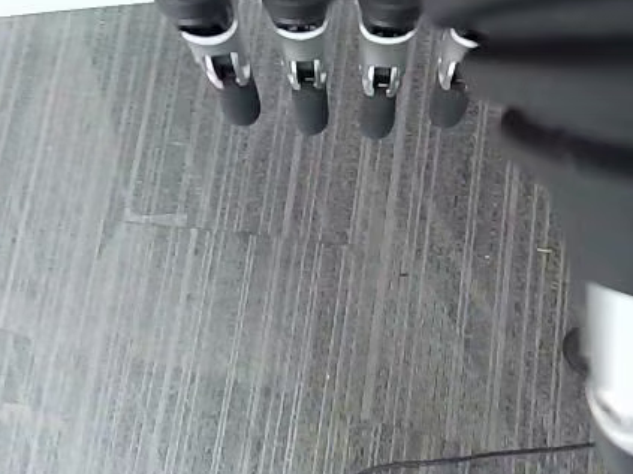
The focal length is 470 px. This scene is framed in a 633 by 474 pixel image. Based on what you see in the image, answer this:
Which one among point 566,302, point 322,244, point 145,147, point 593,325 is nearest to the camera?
point 593,325

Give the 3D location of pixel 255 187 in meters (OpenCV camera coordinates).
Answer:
(-0.091, -0.076, 0.723)

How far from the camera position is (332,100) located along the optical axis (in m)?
0.68

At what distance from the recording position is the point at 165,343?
2.548 feet

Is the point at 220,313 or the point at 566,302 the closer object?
the point at 566,302

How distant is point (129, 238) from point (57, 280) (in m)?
0.17

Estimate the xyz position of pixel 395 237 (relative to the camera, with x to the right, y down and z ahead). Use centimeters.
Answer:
(10.7, -0.1, 62.3)

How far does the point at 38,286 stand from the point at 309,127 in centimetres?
87.7

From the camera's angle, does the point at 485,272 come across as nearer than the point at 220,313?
Yes

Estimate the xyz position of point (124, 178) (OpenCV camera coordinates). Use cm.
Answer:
(-31.6, -10.0, 83.4)

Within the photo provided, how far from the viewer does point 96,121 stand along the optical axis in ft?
2.86

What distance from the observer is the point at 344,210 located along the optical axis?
657mm

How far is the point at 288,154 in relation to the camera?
2.310ft

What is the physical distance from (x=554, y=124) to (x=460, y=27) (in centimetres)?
1.9

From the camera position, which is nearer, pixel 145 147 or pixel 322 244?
pixel 322 244

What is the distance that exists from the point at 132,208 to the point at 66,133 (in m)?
0.21

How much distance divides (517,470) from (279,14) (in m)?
0.59

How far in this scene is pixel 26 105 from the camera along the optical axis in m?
0.95

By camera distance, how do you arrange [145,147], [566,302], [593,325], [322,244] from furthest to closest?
[145,147] → [322,244] → [566,302] → [593,325]

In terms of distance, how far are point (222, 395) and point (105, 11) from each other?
0.70 m

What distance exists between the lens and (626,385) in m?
0.08

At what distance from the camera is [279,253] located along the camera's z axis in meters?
0.70

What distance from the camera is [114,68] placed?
0.86m
